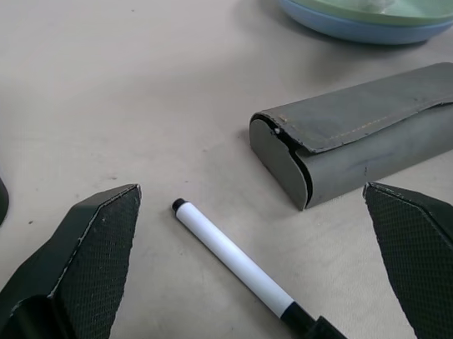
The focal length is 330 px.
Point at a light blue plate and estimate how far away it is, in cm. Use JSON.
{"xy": [353, 31], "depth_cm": 28.1}
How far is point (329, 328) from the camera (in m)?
0.116
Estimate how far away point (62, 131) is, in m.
0.206
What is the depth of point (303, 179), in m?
0.155
